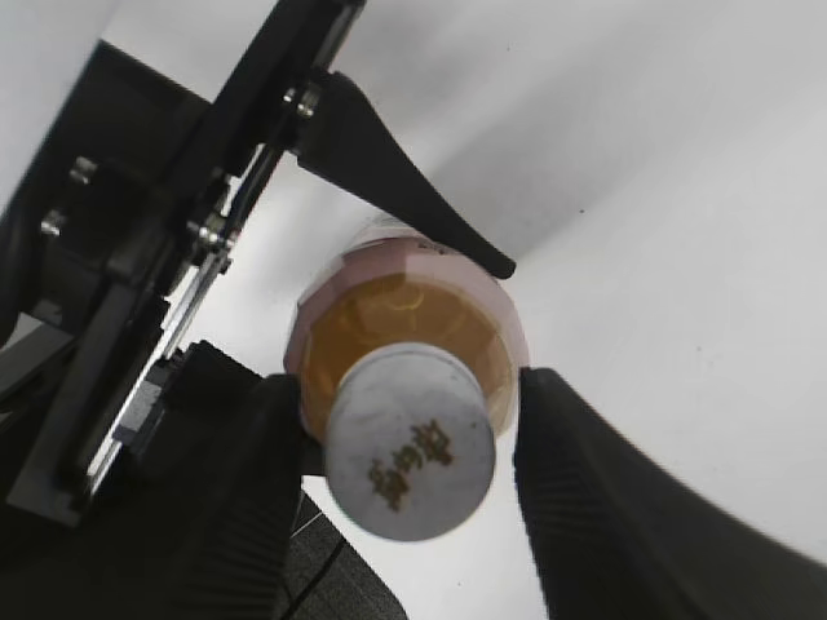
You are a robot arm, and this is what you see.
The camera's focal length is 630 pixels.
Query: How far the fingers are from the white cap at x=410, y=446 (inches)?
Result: around 1.0 inches
